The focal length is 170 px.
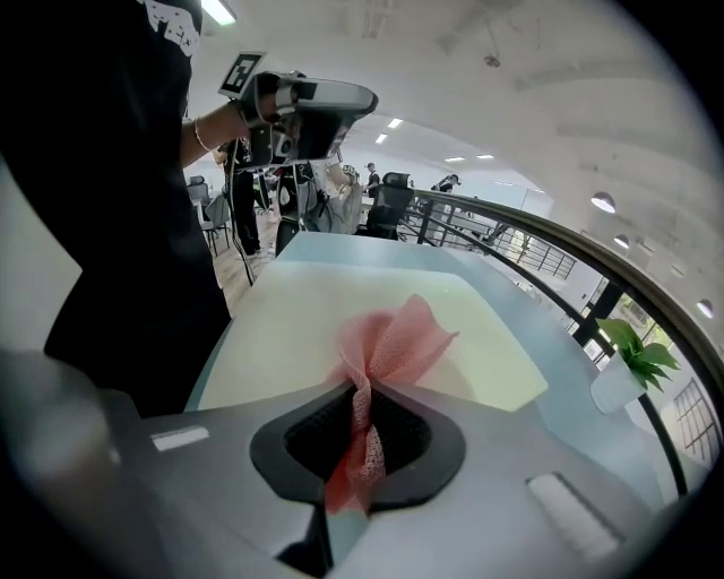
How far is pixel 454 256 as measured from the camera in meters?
0.62

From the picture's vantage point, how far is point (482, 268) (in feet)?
1.86

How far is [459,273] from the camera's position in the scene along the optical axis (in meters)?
0.49

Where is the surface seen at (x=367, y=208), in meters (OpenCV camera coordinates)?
(0.070, -1.005, 1.890)

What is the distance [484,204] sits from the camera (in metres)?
0.73

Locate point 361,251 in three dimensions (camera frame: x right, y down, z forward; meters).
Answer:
(0.001, -0.127, 0.502)

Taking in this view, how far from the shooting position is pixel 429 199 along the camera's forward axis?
133.4 cm

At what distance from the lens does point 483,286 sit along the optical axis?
43.3cm

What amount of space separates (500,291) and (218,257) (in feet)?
9.59

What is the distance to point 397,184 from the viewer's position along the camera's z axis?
5.325 feet

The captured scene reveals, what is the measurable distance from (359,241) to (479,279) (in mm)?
413

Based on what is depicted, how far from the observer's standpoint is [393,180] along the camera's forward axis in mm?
1638

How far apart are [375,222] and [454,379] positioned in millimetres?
1882

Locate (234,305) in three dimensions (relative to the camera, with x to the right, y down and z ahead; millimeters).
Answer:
(-1144, 108, 1345)

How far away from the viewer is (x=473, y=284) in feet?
1.42
